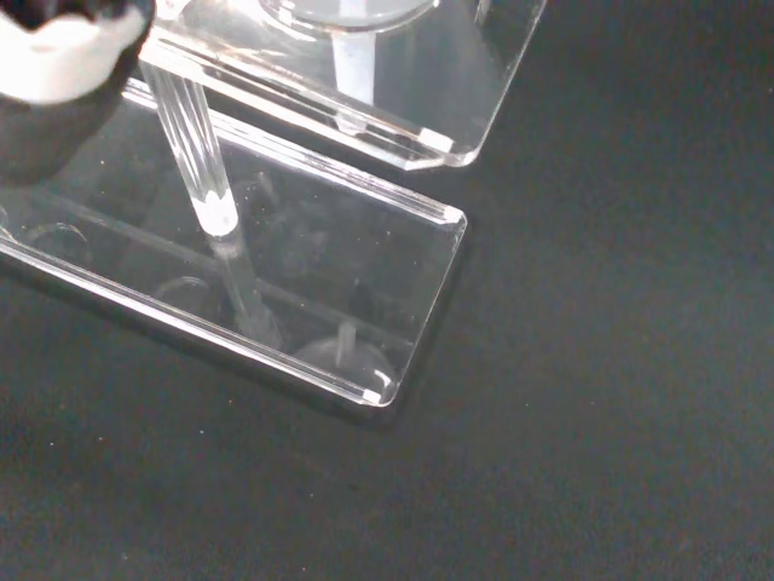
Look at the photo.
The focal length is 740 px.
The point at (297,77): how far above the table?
It's 17.6cm up.
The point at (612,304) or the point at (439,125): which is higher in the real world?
It's the point at (439,125).
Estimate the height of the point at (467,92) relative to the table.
It's 17.7cm up.
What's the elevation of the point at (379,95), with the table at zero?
Its height is 17.6cm.
